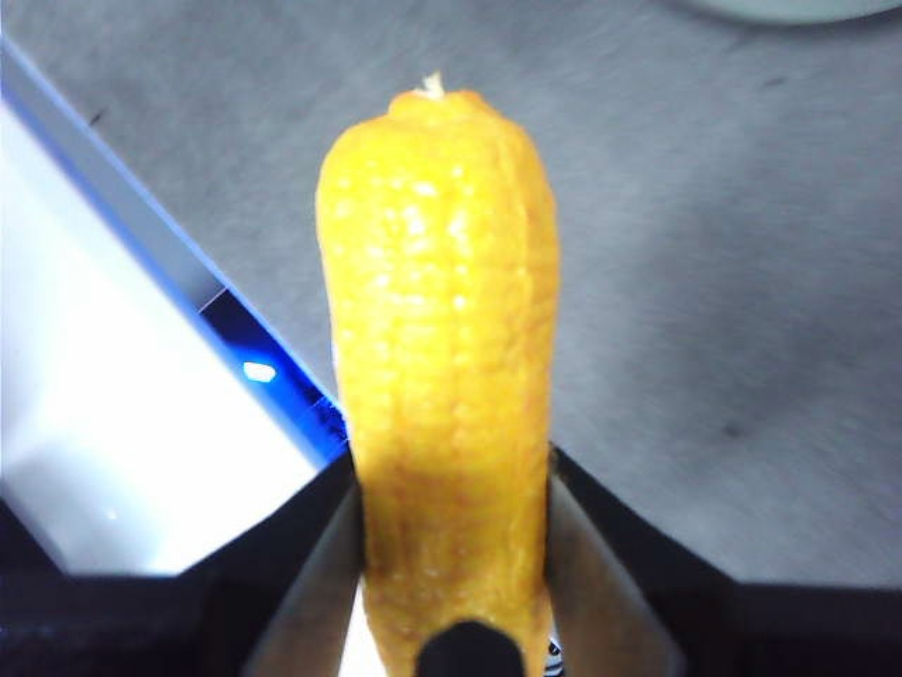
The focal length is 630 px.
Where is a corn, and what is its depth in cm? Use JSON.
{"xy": [439, 381], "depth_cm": 9.7}
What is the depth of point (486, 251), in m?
0.09
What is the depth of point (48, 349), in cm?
31.9
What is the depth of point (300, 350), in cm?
31.4
